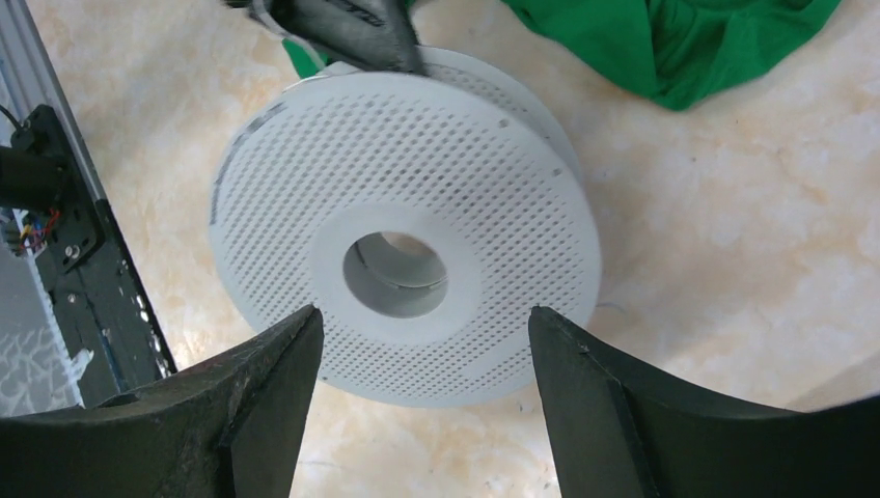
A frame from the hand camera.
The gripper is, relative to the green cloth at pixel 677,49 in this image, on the left.
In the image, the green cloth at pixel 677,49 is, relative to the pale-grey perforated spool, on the right.
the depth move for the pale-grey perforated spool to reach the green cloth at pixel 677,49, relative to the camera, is farther
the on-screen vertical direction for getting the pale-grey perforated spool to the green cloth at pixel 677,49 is up
